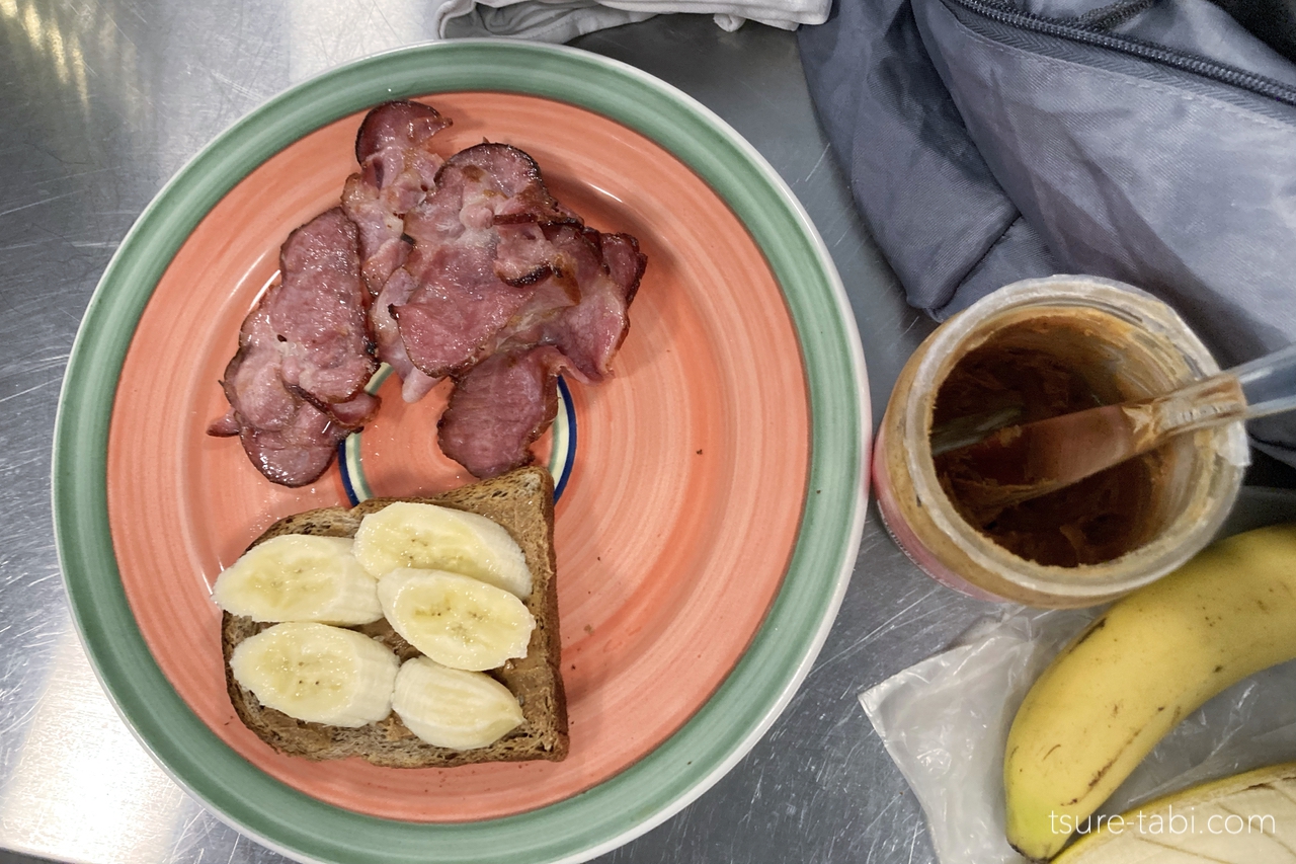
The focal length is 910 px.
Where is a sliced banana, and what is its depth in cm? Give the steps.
Pixel: (442, 545)
Opposite edges: (359, 528), (525, 562)
Size in pixels = √((525 - 359)² + (562 - 528)²) = 169 px
Actual size ≈ 5.3 cm
Depth = focal length × actual size / size in pixels = 910 × 5.3 / 169 = 28.5 cm
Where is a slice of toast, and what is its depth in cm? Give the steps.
Pixel: (519, 675)
Opposite edges: (273, 748), (554, 566)
Size in pixels = √((554 - 273)² + (748 - 566)²) = 335 px
Actual size ≈ 10.7 cm
Depth = focal length × actual size / size in pixels = 910 × 10.7 / 335 = 29.1 cm
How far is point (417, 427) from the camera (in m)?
0.33
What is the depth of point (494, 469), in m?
0.31
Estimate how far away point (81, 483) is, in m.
0.30
